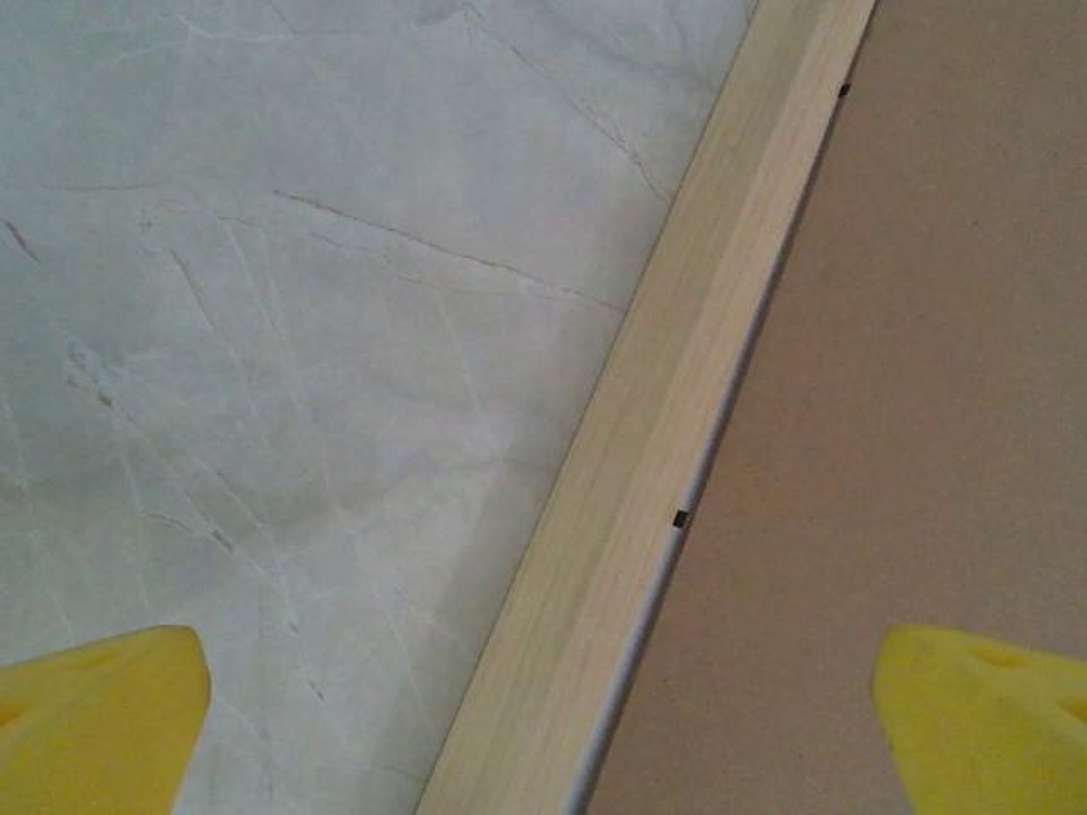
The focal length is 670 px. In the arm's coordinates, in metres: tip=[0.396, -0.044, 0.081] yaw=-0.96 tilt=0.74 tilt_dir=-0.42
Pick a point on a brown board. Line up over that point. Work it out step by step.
Brown board: pixel (901, 474)
Where the gripper would land: (358, 554)
Gap right in the picture ~ 0.149 m
Gap up in the picture ~ 0.005 m
Picture right, in the arm's axes = (cos(yaw), sin(yaw)) = (cos(-0.96), sin(-0.96)) = (0.574, -0.819)
Picture up, in the arm's axes = (-sin(yaw), cos(yaw)) = (0.819, 0.574)
Move = gap right * picture right + gap up * picture up = 0.149 * (0.574, -0.819) + 0.005 * (0.819, 0.574) = (0.090, -0.119) m
Target = tip + move = (0.396, -0.044) + (0.090, -0.119) = (0.486, -0.163) m
Length of the move = sqrt(0.090**2 + (-0.119)**2) = 0.149 m
Lined up before the move (within 0.02 m)? 0.149 >= 0.02, so no
